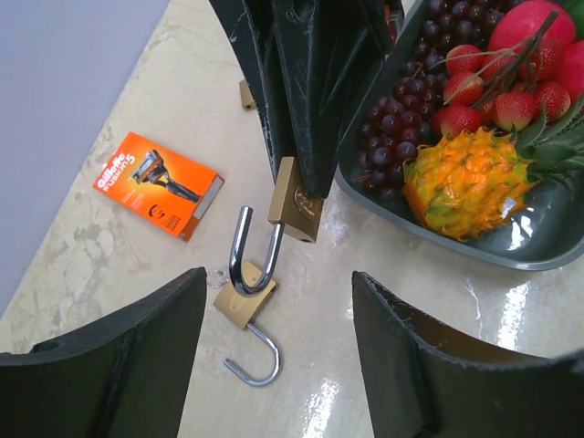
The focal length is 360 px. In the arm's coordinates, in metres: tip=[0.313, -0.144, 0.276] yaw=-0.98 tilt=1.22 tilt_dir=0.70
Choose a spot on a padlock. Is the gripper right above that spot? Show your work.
Padlock: at (295, 210)
Going straight down, the gripper lands at: (361, 327)
Gap right in the image: about 0.007 m (as if seen from straight overhead; perspective puts the point's pixel left of the landing spot)
Gap up in the image: about 0.032 m
Image right, in the arm's axes = (cos(yaw), sin(yaw)) = (cos(-0.98), sin(-0.98)) = (0.557, -0.830)
Image up, in the arm's axes = (-sin(yaw), cos(yaw)) = (0.830, 0.557)
Move = gap right * image right + gap up * image up = 0.007 * (0.557, -0.830) + 0.032 * (0.830, 0.557) = (0.030, 0.012) m
Goal = tip + move = (0.313, -0.144) + (0.030, 0.012) = (0.343, -0.132) m
Length of the move = sqrt(0.030^2 + 0.012^2) = 0.032 m
Lined up (within 0.02 m)? 0.032 >= 0.02, so no
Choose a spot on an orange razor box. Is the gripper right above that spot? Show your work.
Orange razor box: at (161, 184)
Going straight down, the gripper lands at: (361, 327)
Gap right in the image: about -0.253 m
Gap up in the image: about 0.190 m
Image right, in the arm's axes = (cos(yaw), sin(yaw)) = (cos(-0.98), sin(-0.98)) = (0.557, -0.830)
Image up, in the arm's axes = (-sin(yaw), cos(yaw)) = (0.830, 0.557)
Move = gap right * image right + gap up * image up = -0.253 * (0.557, -0.830) + 0.190 * (0.830, 0.557) = (0.017, 0.316) m
Goal = tip + move = (0.313, -0.144) + (0.017, 0.316) = (0.330, 0.172) m
Length of the move = sqrt(0.017^2 + 0.316^2) = 0.316 m
Lined up (within 0.02 m)? 0.316 >= 0.02, so no
